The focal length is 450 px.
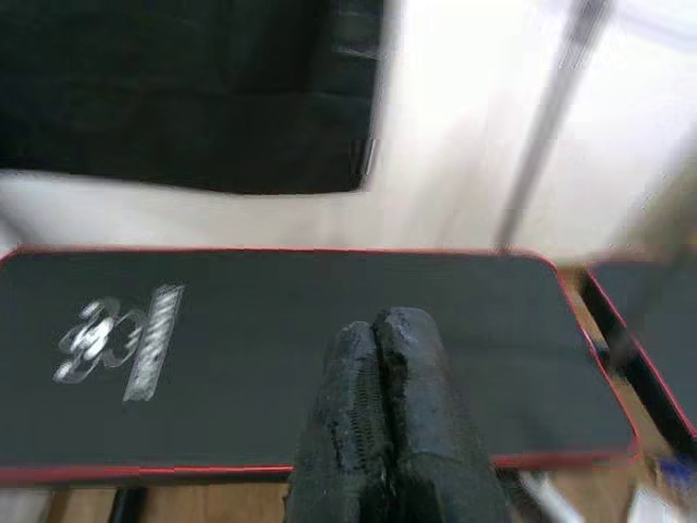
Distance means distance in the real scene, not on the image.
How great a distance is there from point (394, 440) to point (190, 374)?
1.363ft

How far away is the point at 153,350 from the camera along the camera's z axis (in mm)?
445

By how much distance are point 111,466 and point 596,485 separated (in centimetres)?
84.8

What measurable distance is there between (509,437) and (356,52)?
1.676ft

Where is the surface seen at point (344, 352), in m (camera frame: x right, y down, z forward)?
(-0.002, 0.017, 0.081)

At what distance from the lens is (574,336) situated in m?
0.503

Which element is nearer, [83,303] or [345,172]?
[83,303]

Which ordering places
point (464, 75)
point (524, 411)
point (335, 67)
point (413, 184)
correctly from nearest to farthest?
point (524, 411)
point (335, 67)
point (464, 75)
point (413, 184)

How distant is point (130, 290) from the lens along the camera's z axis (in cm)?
48.7

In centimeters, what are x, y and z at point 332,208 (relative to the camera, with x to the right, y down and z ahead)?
(-4.3, -10.1, 85.8)

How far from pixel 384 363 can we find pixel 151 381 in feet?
1.358

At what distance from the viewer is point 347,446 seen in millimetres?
62

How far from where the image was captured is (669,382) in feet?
1.559

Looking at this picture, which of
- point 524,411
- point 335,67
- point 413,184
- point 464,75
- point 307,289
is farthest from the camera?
point 413,184

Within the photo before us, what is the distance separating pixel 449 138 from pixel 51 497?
0.904 metres

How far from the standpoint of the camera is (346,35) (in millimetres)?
586

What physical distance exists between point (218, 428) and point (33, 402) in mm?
171

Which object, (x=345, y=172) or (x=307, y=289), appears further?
(x=345, y=172)

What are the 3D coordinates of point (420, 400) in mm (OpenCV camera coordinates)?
(10, 21, 65)

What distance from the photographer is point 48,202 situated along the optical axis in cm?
74.2

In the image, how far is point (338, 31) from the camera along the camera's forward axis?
0.579 meters

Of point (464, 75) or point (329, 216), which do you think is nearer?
point (464, 75)

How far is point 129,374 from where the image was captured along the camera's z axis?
0.427 meters
